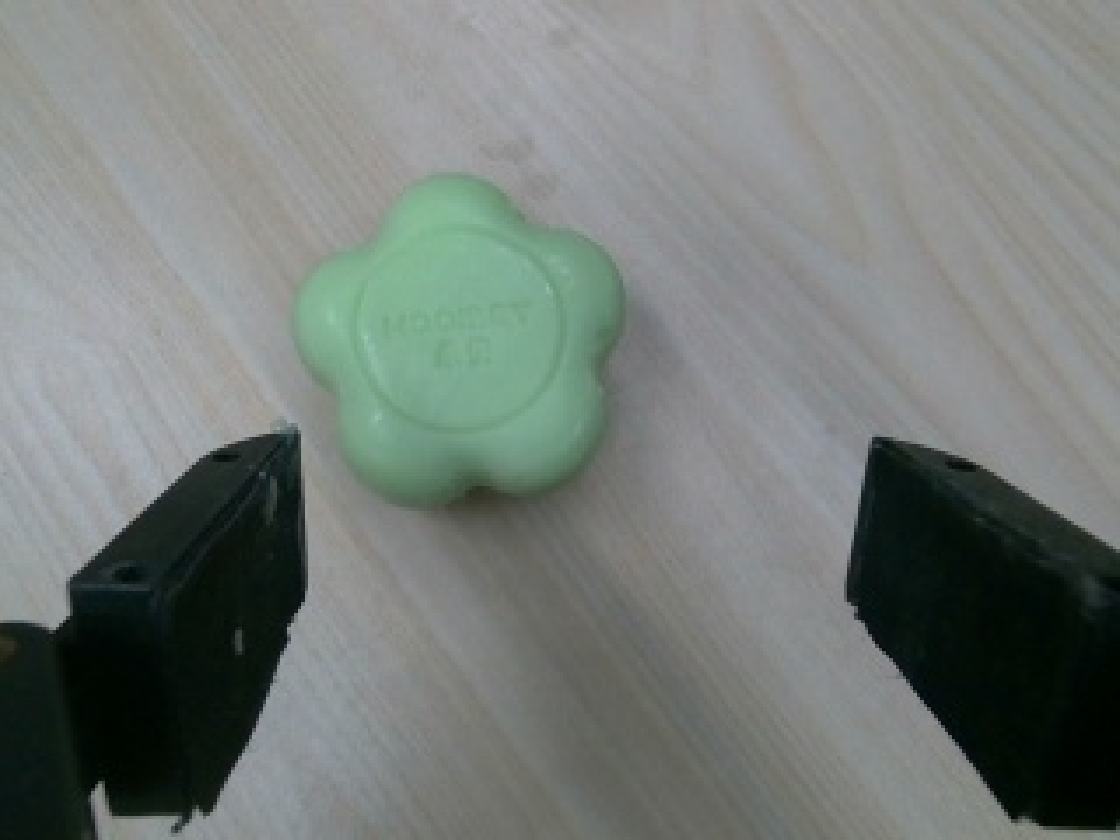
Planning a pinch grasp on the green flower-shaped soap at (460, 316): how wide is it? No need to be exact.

The estimated width of the green flower-shaped soap at (460, 316) is 6 centimetres.

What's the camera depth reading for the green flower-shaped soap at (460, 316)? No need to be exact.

The camera's distance to the green flower-shaped soap at (460, 316) comes out to 14 centimetres.

